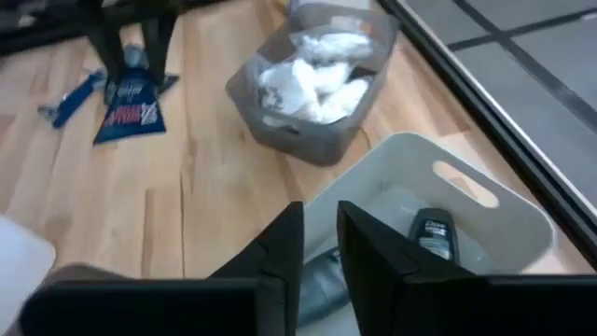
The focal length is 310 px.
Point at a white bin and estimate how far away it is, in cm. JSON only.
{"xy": [393, 185], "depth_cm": 31.5}
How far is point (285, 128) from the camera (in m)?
0.316
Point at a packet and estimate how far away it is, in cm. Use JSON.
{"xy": [133, 118], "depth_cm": 22.7}
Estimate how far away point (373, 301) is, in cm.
7.2
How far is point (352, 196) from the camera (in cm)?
28.4
